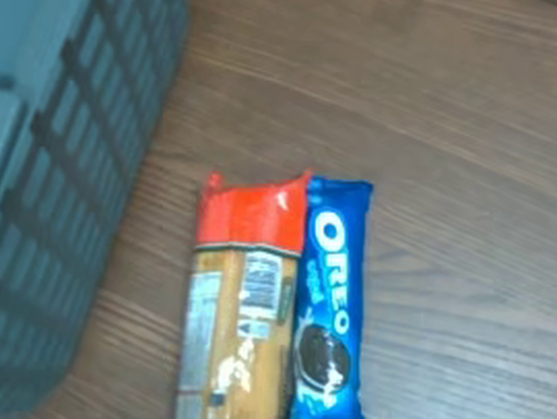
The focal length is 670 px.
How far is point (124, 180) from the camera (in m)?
0.445
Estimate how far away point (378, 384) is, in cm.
48.4
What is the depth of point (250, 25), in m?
0.559
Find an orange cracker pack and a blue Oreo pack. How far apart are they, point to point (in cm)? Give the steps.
Orange cracker pack: at (234, 397), depth ≈ 43.2 cm
Blue Oreo pack: at (329, 294), depth ≈ 46.4 cm
Offset in the image plane ≈ 9.0 cm
Depth offset = 46.4 - 43.2 = 3.2 cm
Total distance = √(offset in the image plane² + depth offset²) = √(9.0² + 3.2²) = 9.6 cm
